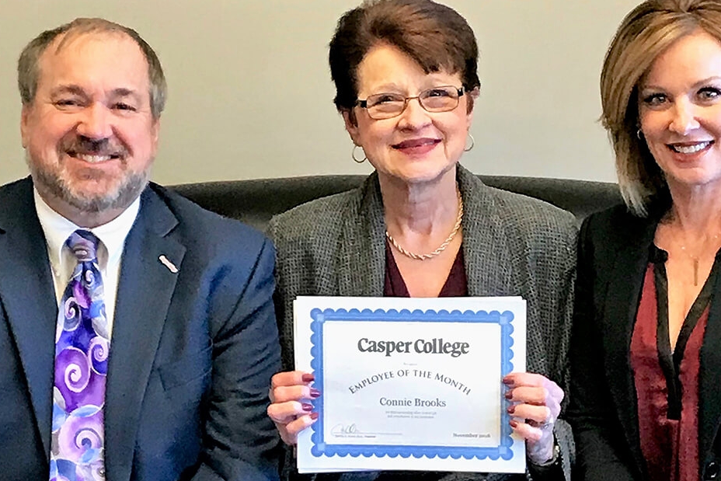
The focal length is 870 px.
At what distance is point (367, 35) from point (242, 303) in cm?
58

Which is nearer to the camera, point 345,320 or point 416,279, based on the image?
point 345,320

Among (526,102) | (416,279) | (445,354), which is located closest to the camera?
(445,354)

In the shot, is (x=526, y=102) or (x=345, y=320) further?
(x=526, y=102)

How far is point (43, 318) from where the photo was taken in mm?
1541

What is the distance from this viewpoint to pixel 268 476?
5.37ft

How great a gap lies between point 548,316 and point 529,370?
12cm

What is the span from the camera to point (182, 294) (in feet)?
5.25

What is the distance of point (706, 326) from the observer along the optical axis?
1.52m

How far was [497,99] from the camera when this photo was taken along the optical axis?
2.40m

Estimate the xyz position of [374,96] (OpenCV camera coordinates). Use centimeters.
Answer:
(3, -28, 168)

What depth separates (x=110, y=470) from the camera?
1530 mm

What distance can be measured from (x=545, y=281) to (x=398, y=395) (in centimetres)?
44

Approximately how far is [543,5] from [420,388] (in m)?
1.26

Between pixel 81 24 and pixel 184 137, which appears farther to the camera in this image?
pixel 184 137

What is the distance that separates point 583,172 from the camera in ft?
8.01

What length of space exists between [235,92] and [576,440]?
133 centimetres

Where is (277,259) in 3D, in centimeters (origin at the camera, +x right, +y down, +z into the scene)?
(-17, 4, 183)

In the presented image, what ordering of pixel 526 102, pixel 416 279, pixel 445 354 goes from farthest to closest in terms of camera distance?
pixel 526 102
pixel 416 279
pixel 445 354

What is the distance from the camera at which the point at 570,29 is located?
233 cm

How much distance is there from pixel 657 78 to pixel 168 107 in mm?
1404

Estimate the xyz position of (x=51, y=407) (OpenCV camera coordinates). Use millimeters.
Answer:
(-542, 293, 1527)

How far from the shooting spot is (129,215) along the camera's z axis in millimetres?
1633
